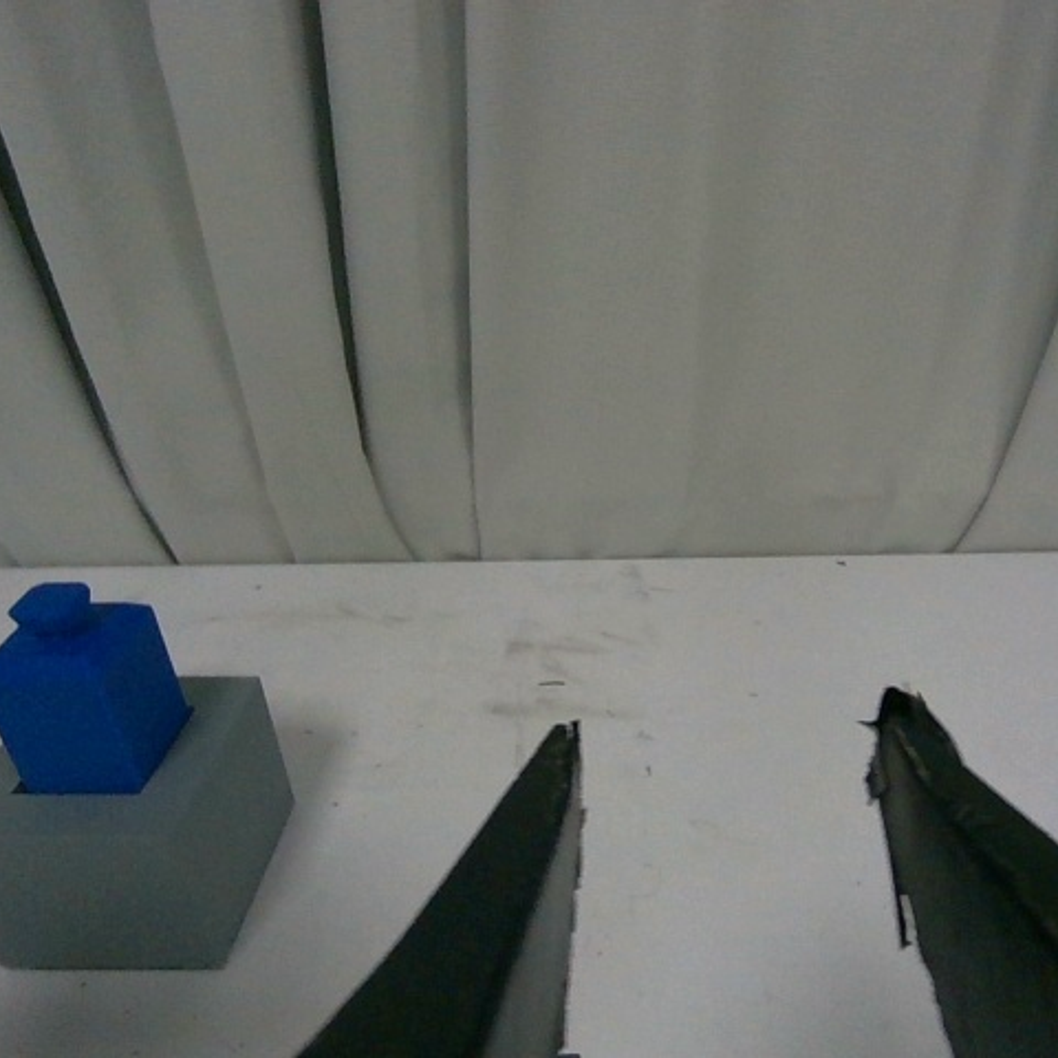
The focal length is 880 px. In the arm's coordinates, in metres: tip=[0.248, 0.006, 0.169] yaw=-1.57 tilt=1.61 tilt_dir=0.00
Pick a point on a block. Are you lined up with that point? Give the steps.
Block: pixel (84, 880)
Going straight down, the gripper lands: below the image
Error right in the image ~ -0.208 m
Error up in the image ~ 0.148 m
Image right, in the arm's axes = (cos(yaw), sin(yaw)) = (cos(-1.57), sin(-1.57)) = (0.001, -1.000)
Image up, in the arm's axes = (-sin(yaw), cos(yaw)) = (1.000, 0.001)
Move = error right * image right + error up * image up = -0.208 * (0.001, -1.000) + 0.148 * (1.000, 0.001) = (0.148, 0.208) m
New position = tip + move = (0.248, 0.006) + (0.148, 0.208) = (0.396, 0.214) m
Length of the move = sqrt(0.148**2 + 0.208**2) = 0.255 m
Lined up (within 0.02 m)? 0.255 >= 0.02, so no
